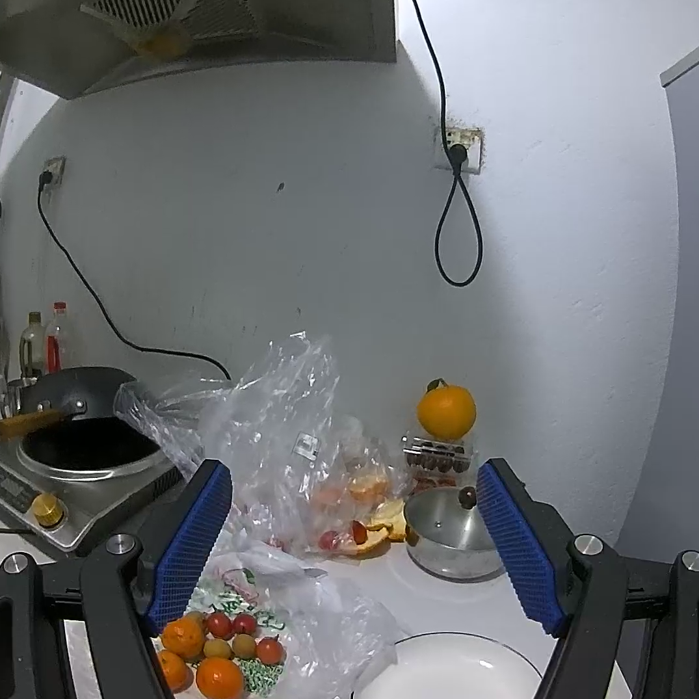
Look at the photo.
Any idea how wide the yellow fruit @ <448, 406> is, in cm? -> 9.4cm.
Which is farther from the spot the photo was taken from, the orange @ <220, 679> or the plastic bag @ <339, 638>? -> The plastic bag.
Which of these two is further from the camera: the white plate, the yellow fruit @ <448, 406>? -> The yellow fruit.
